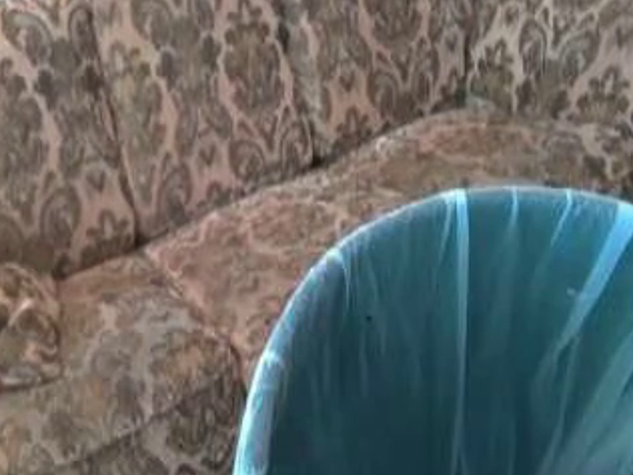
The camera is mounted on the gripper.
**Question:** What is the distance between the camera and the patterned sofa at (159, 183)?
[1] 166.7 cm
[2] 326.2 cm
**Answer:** 1

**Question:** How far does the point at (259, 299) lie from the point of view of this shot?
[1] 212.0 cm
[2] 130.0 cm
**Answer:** 2

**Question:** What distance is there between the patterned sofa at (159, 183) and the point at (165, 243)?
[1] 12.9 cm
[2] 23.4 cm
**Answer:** 1

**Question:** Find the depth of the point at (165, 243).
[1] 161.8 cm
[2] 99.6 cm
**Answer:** 1

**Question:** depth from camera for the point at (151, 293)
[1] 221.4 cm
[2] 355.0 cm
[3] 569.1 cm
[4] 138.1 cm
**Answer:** 4

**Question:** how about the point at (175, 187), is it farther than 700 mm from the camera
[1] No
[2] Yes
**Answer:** 2

